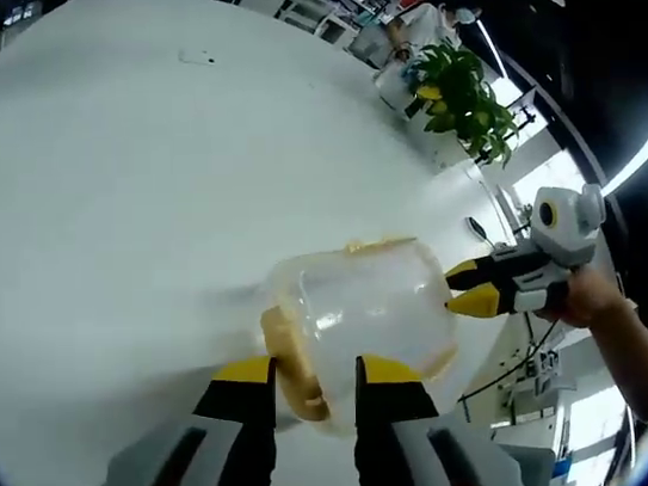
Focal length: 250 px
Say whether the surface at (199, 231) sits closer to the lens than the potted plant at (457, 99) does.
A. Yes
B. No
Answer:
A
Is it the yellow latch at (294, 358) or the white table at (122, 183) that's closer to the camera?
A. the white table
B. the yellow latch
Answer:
B
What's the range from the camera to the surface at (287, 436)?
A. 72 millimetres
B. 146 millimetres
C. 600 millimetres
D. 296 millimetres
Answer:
B
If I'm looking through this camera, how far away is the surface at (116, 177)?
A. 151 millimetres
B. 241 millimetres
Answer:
A
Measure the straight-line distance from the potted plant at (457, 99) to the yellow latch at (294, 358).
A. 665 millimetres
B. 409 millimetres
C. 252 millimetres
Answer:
A
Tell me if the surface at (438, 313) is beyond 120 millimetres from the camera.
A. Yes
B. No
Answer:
A
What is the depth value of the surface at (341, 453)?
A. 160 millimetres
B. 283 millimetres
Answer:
A
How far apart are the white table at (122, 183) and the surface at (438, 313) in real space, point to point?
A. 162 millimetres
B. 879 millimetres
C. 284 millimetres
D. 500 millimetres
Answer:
C
